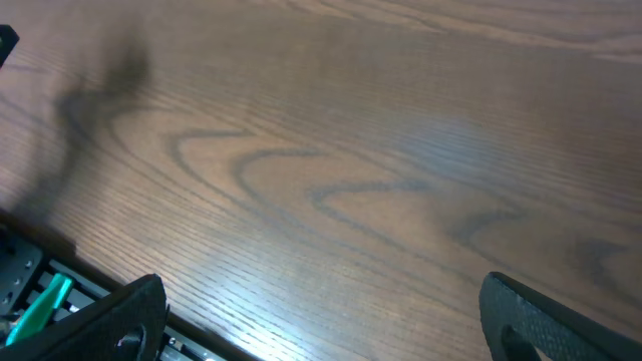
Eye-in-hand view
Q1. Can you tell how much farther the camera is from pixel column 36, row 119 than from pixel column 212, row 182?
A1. 9.2 cm

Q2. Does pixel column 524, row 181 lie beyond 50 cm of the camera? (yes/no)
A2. No

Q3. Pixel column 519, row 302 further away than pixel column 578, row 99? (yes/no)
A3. No

